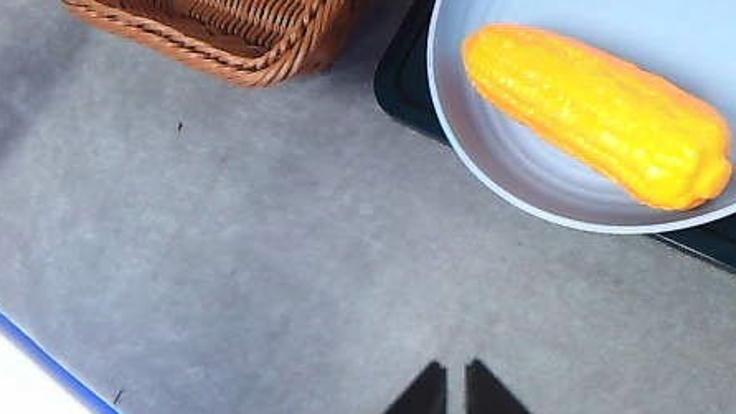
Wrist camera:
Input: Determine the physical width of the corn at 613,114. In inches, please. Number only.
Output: 1.7
